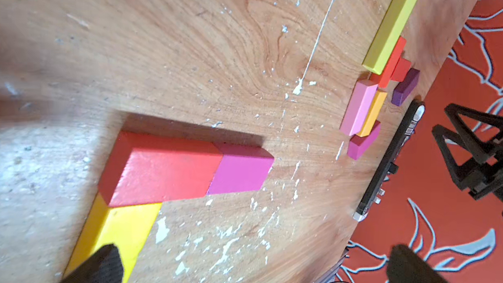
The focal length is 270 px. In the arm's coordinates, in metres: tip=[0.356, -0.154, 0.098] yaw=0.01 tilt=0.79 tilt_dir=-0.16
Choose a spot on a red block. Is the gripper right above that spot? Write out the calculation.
Red block: pixel (157, 169)
Where the gripper would land: (159, 159)
Gap right in the image ≈ -0.001 m
Gap up in the image ≈ -0.005 m
Image right, in the arm's axes = (cos(yaw), sin(yaw)) = (cos(0.01), sin(0.01)) = (1.000, 0.010)
Image up, in the arm's axes = (-sin(yaw), cos(yaw)) = (-0.010, 1.000)
Move = gap right · image right + gap up · image up = -0.001 · (1.000, 0.010) + (-0.005) · (-0.010, 1.000) = (-0.001, -0.005) m
Target = tip + move = (0.356, -0.154) + (-0.001, -0.005) = (0.355, -0.159) m
Distance to move = √((-0.001)² + (-0.005)²) = 0.005 m
Lined up (within 0.02 m)? 0.005 < 0.02, so yes
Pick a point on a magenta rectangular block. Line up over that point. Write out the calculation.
Magenta rectangular block: pixel (366, 88)
Where the gripper would land: (159, 159)
Gap right in the image ≈ 0.234 m
Gap up in the image ≈ -0.060 m, ignoring height (the point only appears above the landing spot because of the viewpoint)
Image right, in the arm's axes = (cos(yaw), sin(yaw)) = (cos(0.01), sin(0.01)) = (1.000, 0.010)
Image up, in the arm's axes = (-sin(yaw), cos(yaw)) = (-0.010, 1.000)
Move = gap right · image right + gap up · image up = 0.234 · (1.000, 0.010) + (-0.060) · (-0.010, 1.000) = (0.235, -0.058) m
Target = tip + move = (0.356, -0.154) + (0.235, -0.058) = (0.591, -0.212) m
Distance to move = √(0.235² + (-0.058)²) = 0.242 m
Lined up already (within 0.02 m)? 0.242 ≥ 0.02, so no
